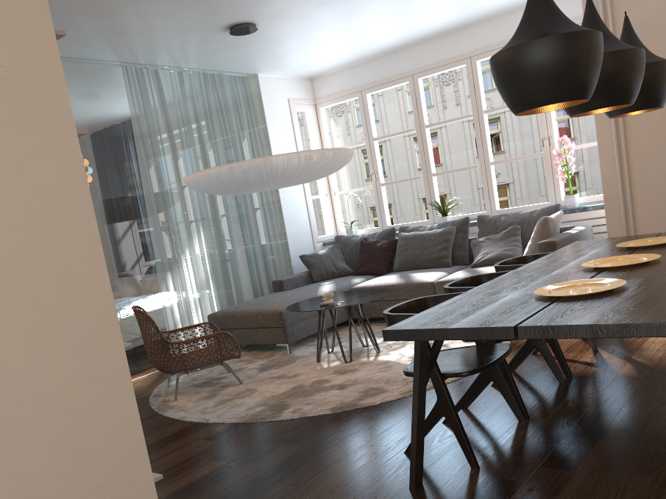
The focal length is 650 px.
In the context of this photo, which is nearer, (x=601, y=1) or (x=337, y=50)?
(x=601, y=1)

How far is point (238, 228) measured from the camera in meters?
6.90

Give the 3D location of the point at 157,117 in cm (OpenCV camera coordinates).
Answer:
(-165, -123, 622)

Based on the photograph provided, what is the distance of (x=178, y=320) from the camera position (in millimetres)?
6139

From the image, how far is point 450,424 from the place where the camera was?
8.99 feet

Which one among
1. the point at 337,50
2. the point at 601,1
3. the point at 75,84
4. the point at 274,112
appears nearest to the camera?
the point at 601,1

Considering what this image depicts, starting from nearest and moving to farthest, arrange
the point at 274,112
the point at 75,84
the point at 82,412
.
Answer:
the point at 82,412
the point at 75,84
the point at 274,112

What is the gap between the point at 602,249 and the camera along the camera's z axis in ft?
12.6

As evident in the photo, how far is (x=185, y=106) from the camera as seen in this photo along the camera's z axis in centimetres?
650

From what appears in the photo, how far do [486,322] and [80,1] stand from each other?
3565mm

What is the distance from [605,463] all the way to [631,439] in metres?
0.26

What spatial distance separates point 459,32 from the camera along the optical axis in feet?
22.7

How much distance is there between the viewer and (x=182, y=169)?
6.39 m

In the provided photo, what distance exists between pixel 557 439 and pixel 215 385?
9.31ft

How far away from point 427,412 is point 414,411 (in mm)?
972

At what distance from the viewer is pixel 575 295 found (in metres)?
2.54

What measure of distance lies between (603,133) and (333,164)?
2173mm

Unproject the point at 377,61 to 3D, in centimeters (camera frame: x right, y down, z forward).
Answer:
(50, -211, 755)

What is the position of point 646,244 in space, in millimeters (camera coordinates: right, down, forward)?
(1779, -27, 3717)

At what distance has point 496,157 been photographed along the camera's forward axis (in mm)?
62426

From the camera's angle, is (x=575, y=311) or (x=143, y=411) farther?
(x=143, y=411)

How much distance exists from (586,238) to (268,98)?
12.4ft

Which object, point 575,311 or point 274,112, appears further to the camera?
point 274,112
